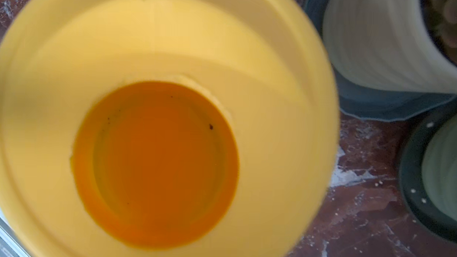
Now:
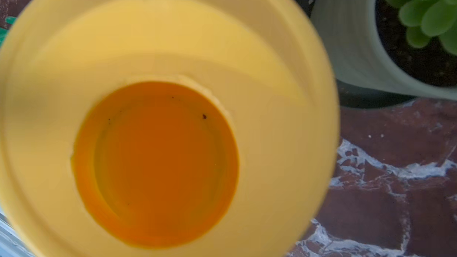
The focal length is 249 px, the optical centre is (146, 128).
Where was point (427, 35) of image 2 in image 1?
out of view
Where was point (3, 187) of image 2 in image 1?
moved
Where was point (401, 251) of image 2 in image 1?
out of view
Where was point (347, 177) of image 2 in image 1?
out of view
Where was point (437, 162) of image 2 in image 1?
out of view
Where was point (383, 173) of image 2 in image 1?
out of view
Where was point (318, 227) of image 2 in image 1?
out of view
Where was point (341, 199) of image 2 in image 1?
out of view
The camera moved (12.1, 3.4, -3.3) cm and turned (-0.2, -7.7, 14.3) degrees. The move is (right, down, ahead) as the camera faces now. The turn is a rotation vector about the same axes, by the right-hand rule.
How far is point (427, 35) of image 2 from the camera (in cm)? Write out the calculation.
In image 1: out of view, so can't triangulate
Estimated depth ≈ 13.6 cm
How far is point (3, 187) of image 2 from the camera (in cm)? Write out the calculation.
In image 1: it moved, so can't triangulate
Estimated depth ≈ 6.2 cm
